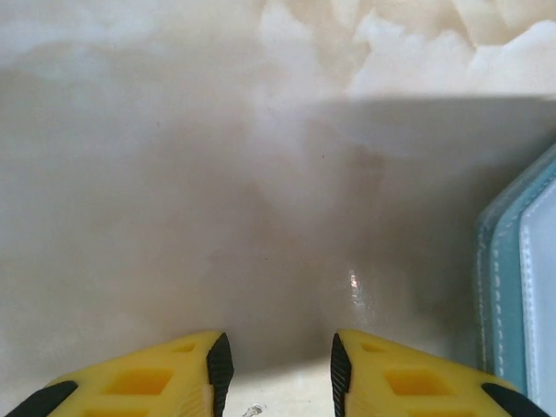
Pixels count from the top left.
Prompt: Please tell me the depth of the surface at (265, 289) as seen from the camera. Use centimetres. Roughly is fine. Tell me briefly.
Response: Close to 9 centimeters.

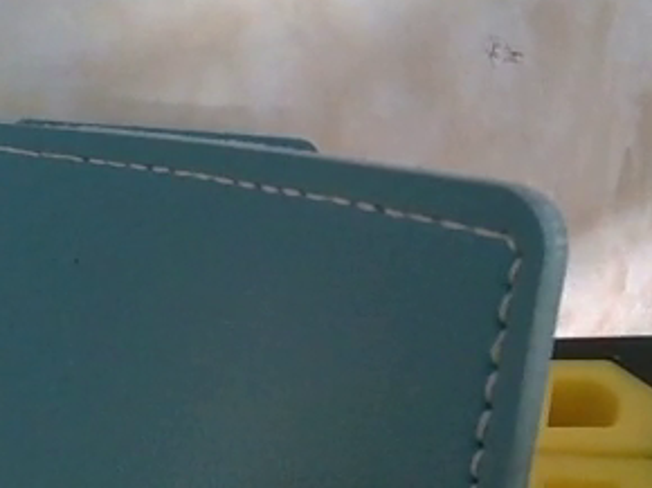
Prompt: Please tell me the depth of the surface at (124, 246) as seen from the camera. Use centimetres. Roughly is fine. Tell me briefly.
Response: Close to 9 centimeters.

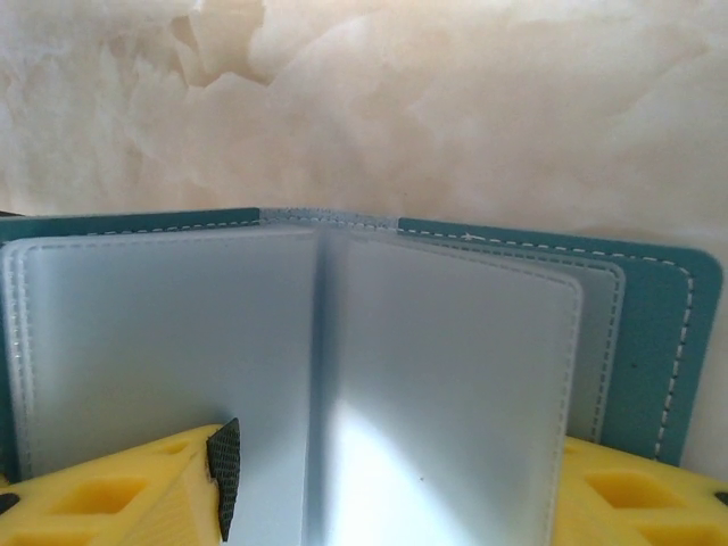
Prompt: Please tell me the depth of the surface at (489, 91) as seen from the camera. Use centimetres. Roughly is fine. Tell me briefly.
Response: Close to 9 centimeters.

